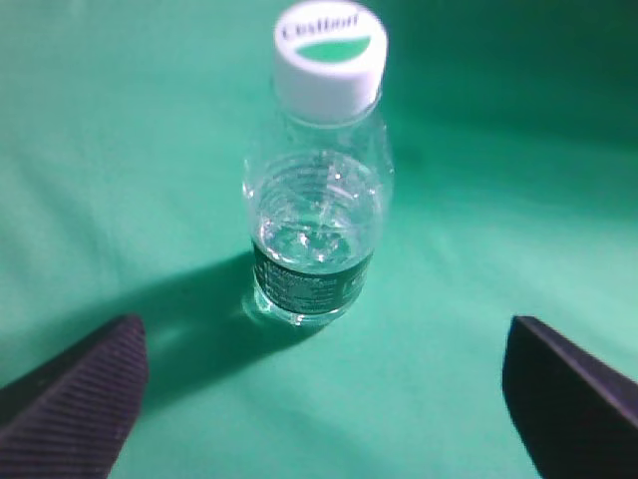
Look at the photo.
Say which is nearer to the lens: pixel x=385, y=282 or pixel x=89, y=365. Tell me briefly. Looks like pixel x=89, y=365.
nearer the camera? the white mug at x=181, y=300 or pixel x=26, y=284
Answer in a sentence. I can't find the white mug in this picture.
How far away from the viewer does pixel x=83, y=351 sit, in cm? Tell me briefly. Roughly 9.7 centimeters.
